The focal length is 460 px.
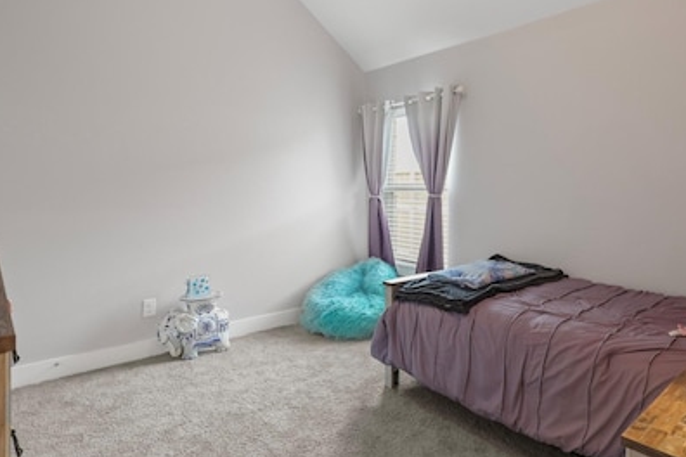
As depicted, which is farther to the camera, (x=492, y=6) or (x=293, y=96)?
(x=293, y=96)

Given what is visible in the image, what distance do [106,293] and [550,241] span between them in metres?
3.07

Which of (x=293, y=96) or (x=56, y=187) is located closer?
(x=56, y=187)

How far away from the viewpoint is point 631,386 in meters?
1.73

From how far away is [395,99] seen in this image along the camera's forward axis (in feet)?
13.5

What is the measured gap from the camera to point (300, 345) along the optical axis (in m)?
3.65

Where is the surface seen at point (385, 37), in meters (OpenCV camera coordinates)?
(0.38, -1.69, 3.85)

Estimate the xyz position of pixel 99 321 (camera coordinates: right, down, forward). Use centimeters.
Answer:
(-163, 60, 332)

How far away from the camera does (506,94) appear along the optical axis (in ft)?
10.6

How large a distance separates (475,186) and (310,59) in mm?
1895

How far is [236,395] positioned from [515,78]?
9.24 feet

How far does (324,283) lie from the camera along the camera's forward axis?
4119mm

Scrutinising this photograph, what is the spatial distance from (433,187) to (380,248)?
0.93 meters

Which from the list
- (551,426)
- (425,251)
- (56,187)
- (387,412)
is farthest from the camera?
(425,251)

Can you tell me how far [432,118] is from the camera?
3.69 metres

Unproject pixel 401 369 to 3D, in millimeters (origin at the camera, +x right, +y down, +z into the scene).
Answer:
(365, 839, 2851)

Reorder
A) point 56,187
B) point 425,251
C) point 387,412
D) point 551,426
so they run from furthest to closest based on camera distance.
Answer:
point 425,251 > point 56,187 > point 387,412 > point 551,426

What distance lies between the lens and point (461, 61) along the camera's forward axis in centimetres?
352

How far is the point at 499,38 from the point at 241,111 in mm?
2119

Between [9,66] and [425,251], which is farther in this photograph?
[425,251]

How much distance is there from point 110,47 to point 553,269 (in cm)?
339

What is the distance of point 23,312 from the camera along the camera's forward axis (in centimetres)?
307

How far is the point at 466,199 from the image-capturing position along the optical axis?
3.62 metres
